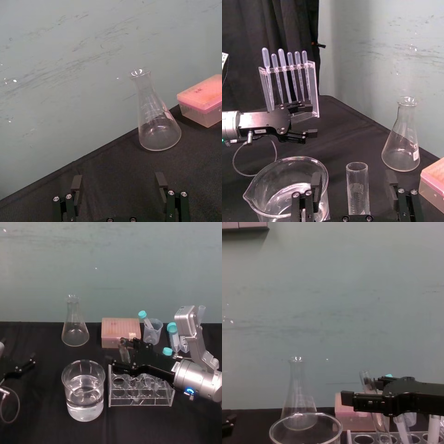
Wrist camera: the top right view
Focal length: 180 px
Prompt: distance camera the surface at (259, 19)
[A] 38.4 inches [B] 55.3 inches [C] 26.6 inches
Response: A

Prompt: camera to the surface at (249, 201) distance pls
[A] 2.0 inches [B] 8.1 inches [C] 16.0 inches [D] 4.1 inches
Response: B

Prompt: Could you figure out which of the surface at (431, 159) and the surface at (423, 64) is farther away?
[A] the surface at (431, 159) [B] the surface at (423, 64)
Response: B

Prompt: Let me know the depth of the surface at (230, 126).
[A] 13.6 inches [B] 19.2 inches
Response: A

